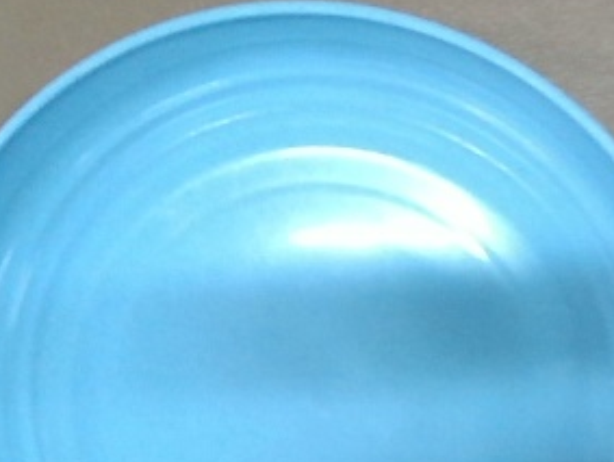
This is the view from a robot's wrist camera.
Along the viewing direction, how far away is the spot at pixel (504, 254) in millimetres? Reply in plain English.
I'd say 208 mm.
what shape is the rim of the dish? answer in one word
round
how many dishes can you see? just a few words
just one
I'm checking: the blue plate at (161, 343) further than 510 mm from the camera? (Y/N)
N
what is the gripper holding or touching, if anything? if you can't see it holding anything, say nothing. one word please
nothing
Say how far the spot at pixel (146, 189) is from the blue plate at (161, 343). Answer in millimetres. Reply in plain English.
They're about 40 mm apart.
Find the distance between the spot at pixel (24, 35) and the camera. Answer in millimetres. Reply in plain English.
The camera is 243 mm from the spot at pixel (24, 35).
